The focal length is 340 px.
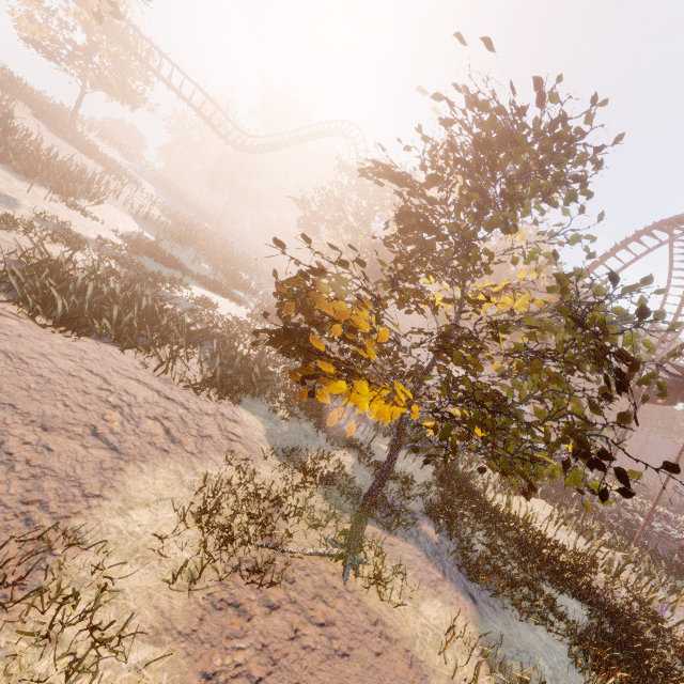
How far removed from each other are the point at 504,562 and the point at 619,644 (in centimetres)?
301

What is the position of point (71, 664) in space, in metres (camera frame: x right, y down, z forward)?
(-2.34, 2.79, 2.96)

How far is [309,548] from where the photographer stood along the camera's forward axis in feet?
19.6

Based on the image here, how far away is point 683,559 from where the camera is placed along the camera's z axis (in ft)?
66.7

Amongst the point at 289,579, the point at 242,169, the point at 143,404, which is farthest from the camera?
the point at 242,169

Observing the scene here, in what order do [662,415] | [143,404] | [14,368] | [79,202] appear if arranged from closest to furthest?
[14,368]
[143,404]
[79,202]
[662,415]

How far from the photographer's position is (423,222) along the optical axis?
534 cm

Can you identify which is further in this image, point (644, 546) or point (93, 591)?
point (644, 546)

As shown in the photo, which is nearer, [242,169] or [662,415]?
[242,169]

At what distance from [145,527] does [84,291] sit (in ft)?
23.9

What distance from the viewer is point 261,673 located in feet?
12.6

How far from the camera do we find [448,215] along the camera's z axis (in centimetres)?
466

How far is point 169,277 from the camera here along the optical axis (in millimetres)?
16781

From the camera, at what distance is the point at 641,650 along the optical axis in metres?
9.05

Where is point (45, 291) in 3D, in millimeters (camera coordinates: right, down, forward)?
(-7561, -1294, 8719)

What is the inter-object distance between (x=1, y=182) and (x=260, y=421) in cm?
1591

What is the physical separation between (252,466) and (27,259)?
8646 mm

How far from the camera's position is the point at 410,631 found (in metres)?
5.36

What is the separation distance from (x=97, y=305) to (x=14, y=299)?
2.89m

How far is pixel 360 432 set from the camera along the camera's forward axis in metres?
12.9

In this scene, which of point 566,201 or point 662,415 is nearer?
point 566,201

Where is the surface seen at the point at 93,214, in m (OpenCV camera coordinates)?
(-13.55, -6.97, 18.66)

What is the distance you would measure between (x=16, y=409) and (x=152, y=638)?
12.4 feet
